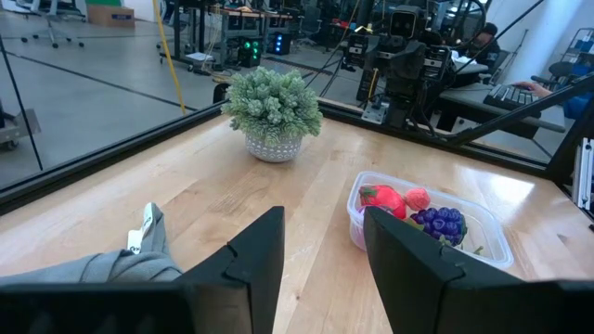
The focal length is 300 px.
> If a cursor moved straight across the picture from left to right, would it pass the tag near 135,235 before the green plant?
yes
> In the camera's view, which way would the green plant need to slide to line up with the tag near 135,235: right or left?
left
> After applying np.flipud to the image, which would appear higher, the tag near 135,235 or the green plant?
the tag
> Scanning this photo from top to bottom, which of the tag near 135,235 or the green plant do you reach last?
the tag
> Suppose the cloth near 121,265 gets flicked horizontally so it crosses the whole picture before leaving. Does it go left or right?
right
